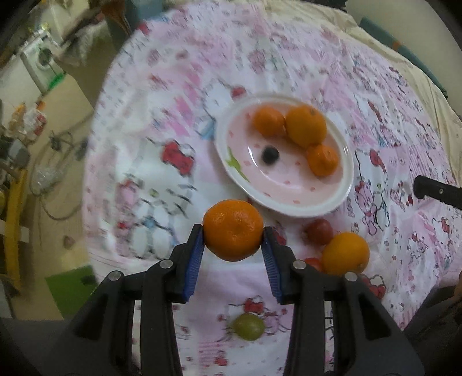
**Question:** If someone wrongly assumed the tomato seen at 316,261 and the orange fruit seen at 233,225 were equally far from the camera, would they overestimate or underestimate how big the orange fruit seen at 233,225 is compared with the tomato seen at 316,261?
**Answer:** overestimate

**Question:** Which half of the frame is the worse place to drop a tool that must not touch the tomato seen at 316,261, left or right?
**Answer:** right

**Question:** Taking x to grow rightward, would the offset dx = x_centre - x_object for the tomato seen at 316,261 be positive or negative?
**Answer:** negative

